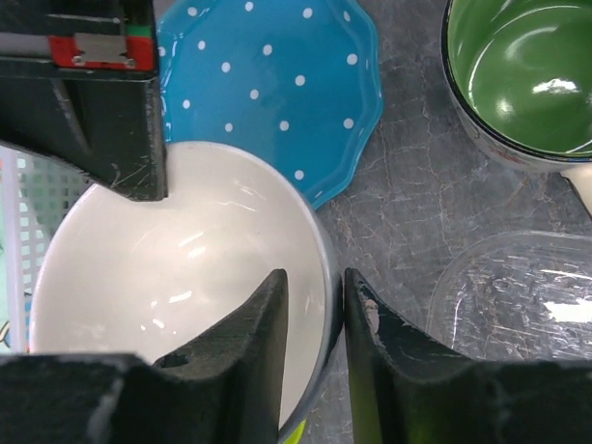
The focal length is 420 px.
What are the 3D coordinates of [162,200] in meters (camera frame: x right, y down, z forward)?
(-0.055, -0.009, 0.176)

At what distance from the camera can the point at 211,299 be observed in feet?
0.605

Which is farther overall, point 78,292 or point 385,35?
point 385,35

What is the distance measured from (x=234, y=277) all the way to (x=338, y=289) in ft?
0.207

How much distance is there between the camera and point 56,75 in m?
0.093

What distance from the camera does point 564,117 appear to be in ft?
0.753

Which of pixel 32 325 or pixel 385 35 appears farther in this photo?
pixel 385 35

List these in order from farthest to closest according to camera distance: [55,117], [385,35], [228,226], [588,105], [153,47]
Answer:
[385,35], [588,105], [228,226], [55,117], [153,47]

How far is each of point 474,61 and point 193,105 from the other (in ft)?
0.687

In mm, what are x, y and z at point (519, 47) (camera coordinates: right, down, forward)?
(130, -102, 235)

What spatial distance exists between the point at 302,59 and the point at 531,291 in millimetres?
219

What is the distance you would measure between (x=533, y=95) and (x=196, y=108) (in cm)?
24.0

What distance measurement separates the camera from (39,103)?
12.2 cm

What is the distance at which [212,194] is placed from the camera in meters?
0.173

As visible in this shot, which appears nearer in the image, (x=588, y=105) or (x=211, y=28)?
(x=588, y=105)

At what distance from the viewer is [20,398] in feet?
0.107

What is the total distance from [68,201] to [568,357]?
386mm

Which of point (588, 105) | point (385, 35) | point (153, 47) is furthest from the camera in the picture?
point (385, 35)

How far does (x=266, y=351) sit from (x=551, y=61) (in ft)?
0.794

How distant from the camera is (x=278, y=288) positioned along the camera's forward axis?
0.122 m

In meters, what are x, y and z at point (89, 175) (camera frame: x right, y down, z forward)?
(-0.073, -0.017, 0.151)

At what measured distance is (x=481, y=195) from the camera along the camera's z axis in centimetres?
26.2

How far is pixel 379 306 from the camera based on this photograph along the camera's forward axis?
0.105 m
